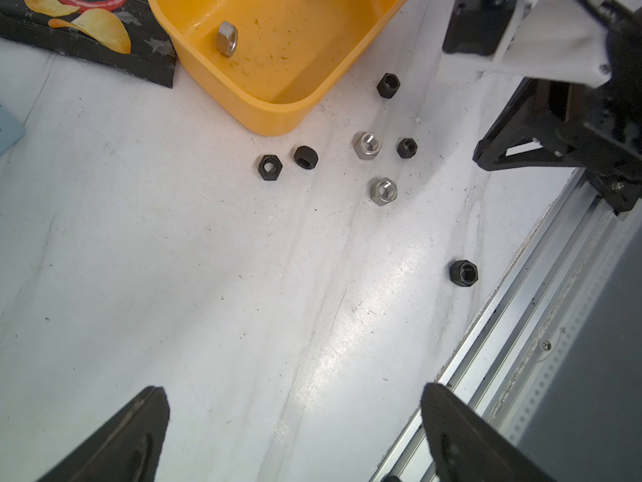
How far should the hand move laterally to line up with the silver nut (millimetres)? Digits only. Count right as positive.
-53
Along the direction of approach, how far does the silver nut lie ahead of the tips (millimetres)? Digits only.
242
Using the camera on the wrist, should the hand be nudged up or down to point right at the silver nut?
up
